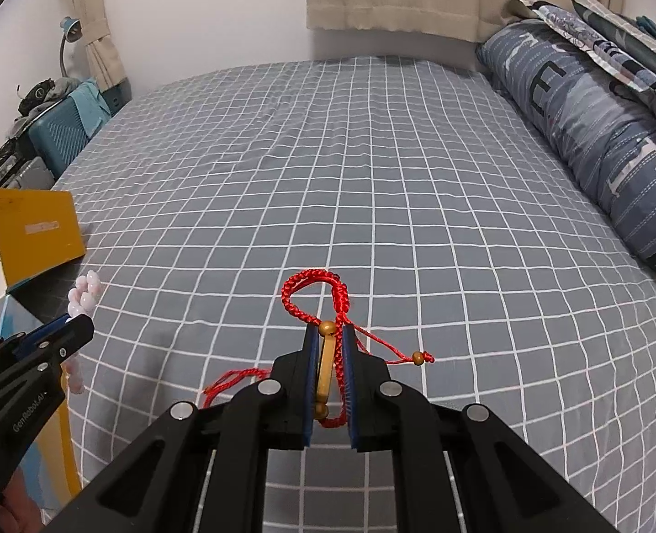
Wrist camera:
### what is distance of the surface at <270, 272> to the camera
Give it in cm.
approximately 31.1 cm

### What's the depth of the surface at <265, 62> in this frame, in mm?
approximately 809 mm

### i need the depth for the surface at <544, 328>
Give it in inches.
approximately 9.2 in

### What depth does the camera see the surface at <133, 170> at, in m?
approximately 0.528 m

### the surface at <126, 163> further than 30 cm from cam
yes

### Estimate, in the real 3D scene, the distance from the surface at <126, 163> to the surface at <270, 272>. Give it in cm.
approximately 58.8 cm

